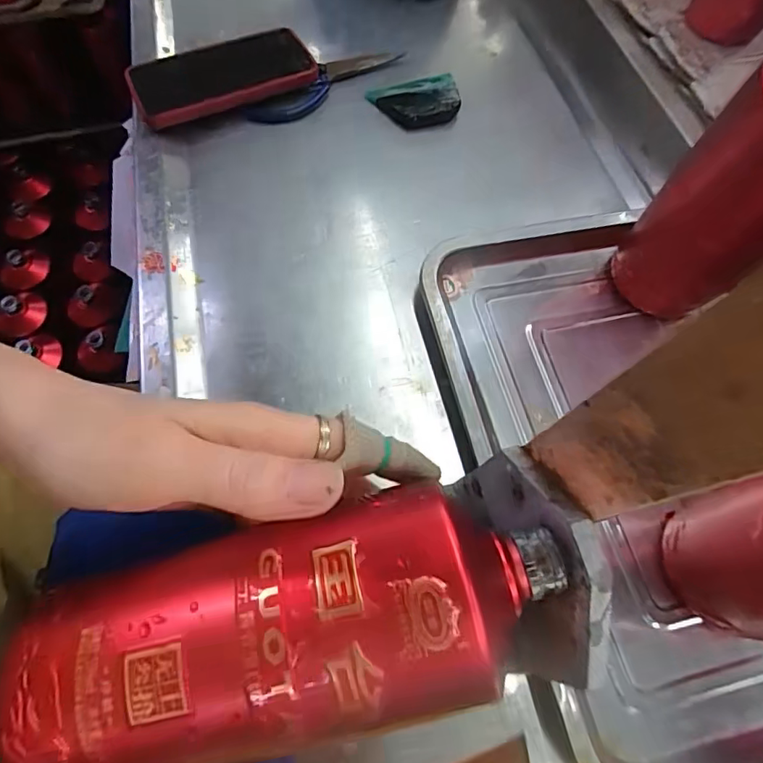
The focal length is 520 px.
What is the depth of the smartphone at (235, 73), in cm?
48.8
